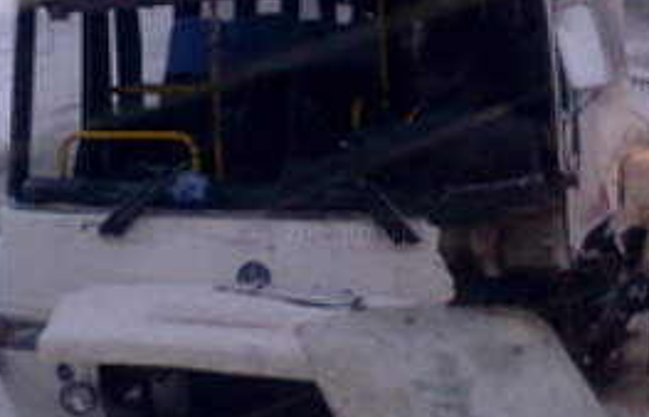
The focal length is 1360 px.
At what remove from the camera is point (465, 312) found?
19.1 feet

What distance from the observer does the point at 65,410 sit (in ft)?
19.2

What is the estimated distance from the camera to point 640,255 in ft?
30.7

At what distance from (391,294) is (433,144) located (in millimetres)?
723

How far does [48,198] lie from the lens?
619 cm

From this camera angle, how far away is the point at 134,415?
6.10 metres

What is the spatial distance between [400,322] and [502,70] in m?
1.37

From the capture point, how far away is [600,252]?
778 centimetres

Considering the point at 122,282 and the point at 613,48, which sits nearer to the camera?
the point at 122,282

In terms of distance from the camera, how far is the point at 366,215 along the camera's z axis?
5.76 metres

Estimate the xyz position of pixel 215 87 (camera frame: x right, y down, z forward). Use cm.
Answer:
(-51, -57, 640)

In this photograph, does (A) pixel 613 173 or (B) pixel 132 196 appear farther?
(A) pixel 613 173

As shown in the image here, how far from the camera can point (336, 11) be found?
20.7ft

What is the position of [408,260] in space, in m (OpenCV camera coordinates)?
(0.35, 0.22, 5.71)

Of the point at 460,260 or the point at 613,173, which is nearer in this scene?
the point at 460,260

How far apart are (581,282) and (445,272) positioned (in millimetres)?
1288

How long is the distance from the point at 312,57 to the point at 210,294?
1.36 metres

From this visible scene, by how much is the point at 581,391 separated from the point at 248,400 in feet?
4.90

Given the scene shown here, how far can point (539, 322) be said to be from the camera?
5996 mm

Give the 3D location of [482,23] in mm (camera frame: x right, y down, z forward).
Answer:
(728, -853, 6254)

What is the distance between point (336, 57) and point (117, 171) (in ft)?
3.82
